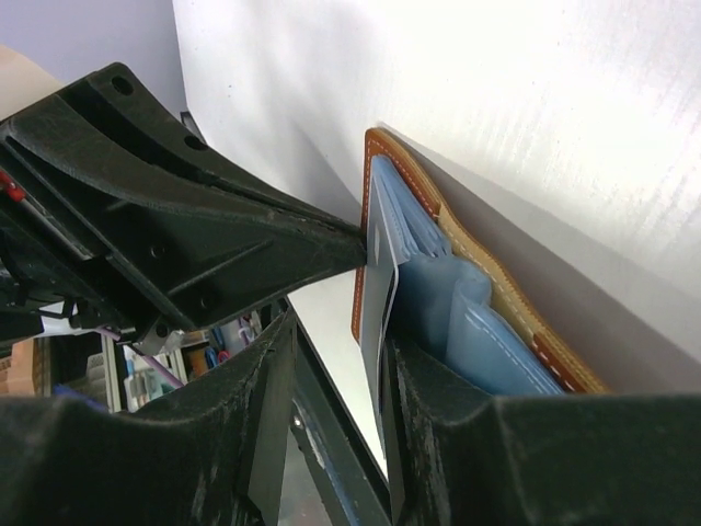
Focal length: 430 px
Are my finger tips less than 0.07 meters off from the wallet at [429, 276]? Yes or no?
Yes.
